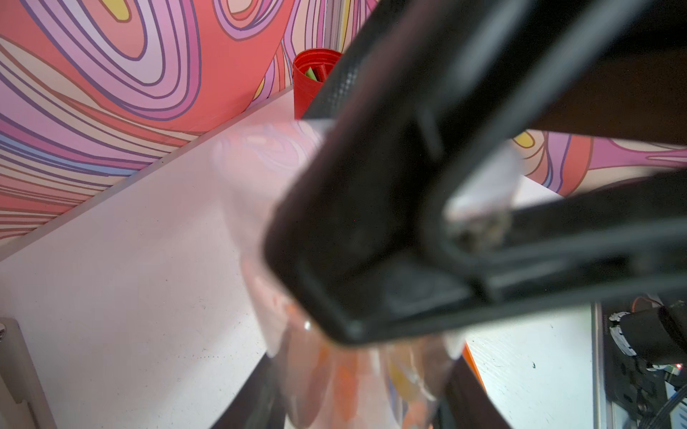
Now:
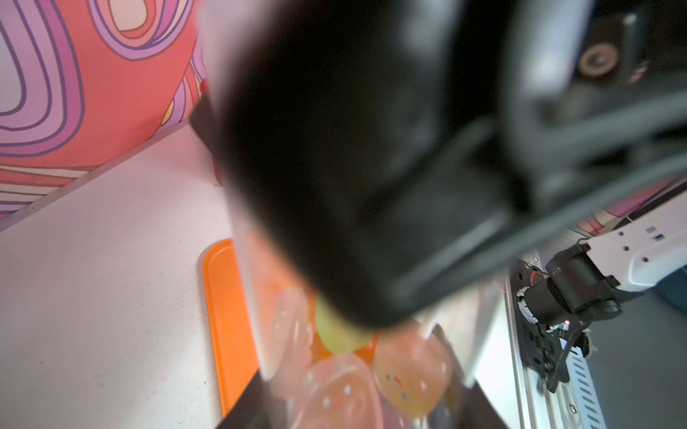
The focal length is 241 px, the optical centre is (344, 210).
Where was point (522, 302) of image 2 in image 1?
[616, 328]
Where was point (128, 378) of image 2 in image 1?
[221, 307]
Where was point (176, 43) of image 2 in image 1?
[272, 24]
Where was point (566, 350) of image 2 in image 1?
[675, 401]
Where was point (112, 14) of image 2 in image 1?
[227, 0]
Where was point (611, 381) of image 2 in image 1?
out of view
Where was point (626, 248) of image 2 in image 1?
out of view
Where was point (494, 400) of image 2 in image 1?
[563, 424]
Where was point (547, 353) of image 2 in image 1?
[644, 394]
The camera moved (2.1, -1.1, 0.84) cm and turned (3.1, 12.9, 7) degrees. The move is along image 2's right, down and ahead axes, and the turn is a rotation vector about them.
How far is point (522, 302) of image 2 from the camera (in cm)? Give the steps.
Same point in image 1: (616, 328)
Lens distortion: small, but non-square pixels can throw off triangulation
Estimated depth ≈ 41.5 cm
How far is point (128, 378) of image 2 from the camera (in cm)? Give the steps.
Same point in image 1: (221, 307)
Lens distortion: small, but non-square pixels can throw off triangulation
Estimated depth ≈ 24.6 cm
